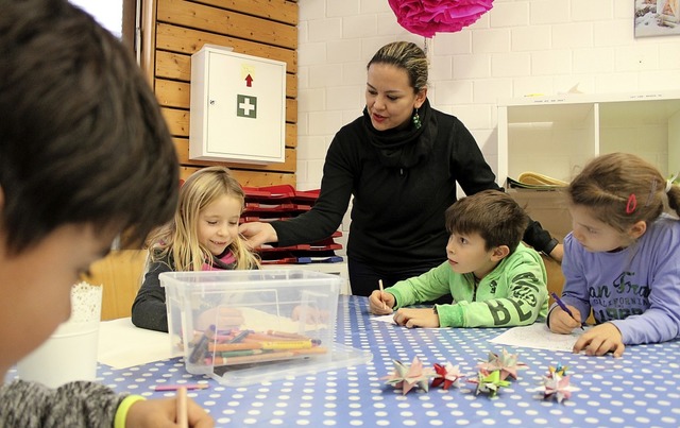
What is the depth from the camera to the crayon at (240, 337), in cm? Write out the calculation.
Edge pixels: (233, 343), (248, 329)
Real span across the line of sight ~ 2.9 cm
Span in the image = sqrt((248 - 233)**2 + (343 - 329)**2) = 21 px
Focal length ~ 620 px
Distance = focal length * real span / span in the image = 620 * 2.9 / 21 = 85.6 cm
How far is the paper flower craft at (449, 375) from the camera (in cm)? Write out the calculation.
Edge pixels: (434, 376), (463, 375)
Real span across the line of sight ~ 3.7 cm
Span in the image = sqrt((463 - 434)**2 + (376 - 375)**2) = 29 px
Distance = focal length * real span / span in the image = 620 * 3.7 / 29 = 79.1 cm
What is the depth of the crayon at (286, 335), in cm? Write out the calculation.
Edge pixels: (266, 333), (310, 338)
Real span across the line of sight ~ 6.7 cm
Span in the image = sqrt((310 - 266)**2 + (338 - 333)**2) = 44 px
Distance = focal length * real span / span in the image = 620 * 6.7 / 44 = 94.4 cm
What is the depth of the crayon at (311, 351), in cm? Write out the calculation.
Edge pixels: (292, 352), (327, 348)
Real span across the line of sight ~ 5.2 cm
Span in the image = sqrt((327 - 292)**2 + (352 - 348)**2) = 35 px
Distance = focal length * real span / span in the image = 620 * 5.2 / 35 = 92.1 cm
